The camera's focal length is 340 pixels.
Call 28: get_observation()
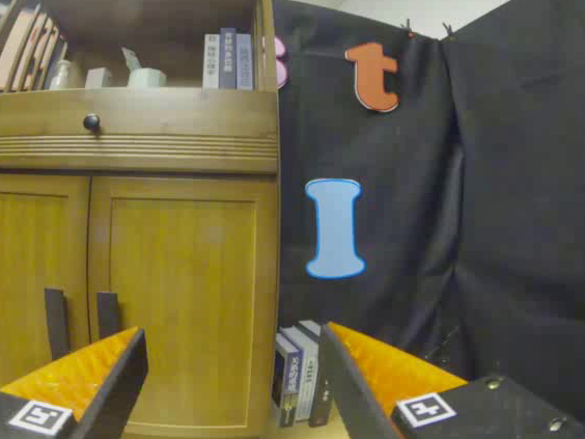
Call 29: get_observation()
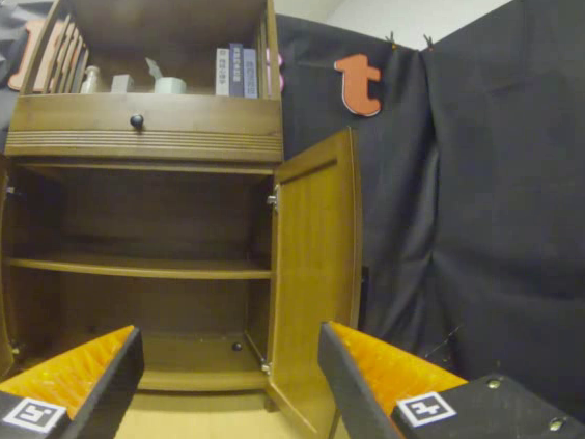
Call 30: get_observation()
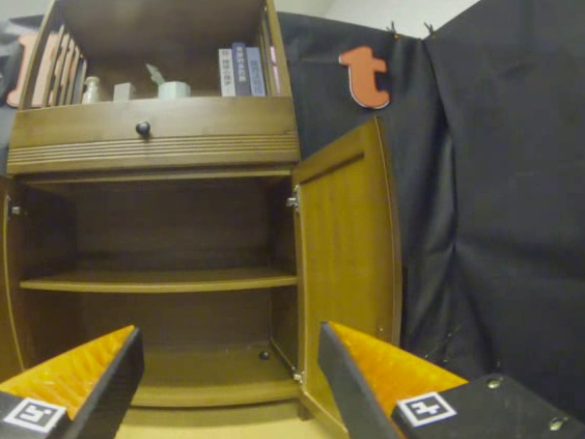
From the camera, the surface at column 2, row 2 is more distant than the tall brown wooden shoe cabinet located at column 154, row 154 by 633 millimetres.
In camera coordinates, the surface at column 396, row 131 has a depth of 1139 millimetres.
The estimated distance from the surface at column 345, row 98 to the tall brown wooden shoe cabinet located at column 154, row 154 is 816 millimetres.
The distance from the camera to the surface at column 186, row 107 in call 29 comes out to 579 millimetres.
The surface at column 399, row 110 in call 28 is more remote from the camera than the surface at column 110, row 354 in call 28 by 973 millimetres.
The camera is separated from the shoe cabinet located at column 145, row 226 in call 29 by 877 millimetres.
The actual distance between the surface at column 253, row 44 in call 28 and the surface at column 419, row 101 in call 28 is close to 703 millimetres.
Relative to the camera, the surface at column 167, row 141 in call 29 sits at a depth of 561 millimetres.
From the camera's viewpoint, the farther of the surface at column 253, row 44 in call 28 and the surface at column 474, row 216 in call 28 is the surface at column 474, row 216 in call 28.
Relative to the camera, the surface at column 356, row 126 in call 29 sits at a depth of 1161 millimetres.
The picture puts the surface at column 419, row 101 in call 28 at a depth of 1104 millimetres.
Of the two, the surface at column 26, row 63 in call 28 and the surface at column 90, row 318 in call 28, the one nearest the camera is the surface at column 90, row 318 in call 28.
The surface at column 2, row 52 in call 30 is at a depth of 633 millimetres.
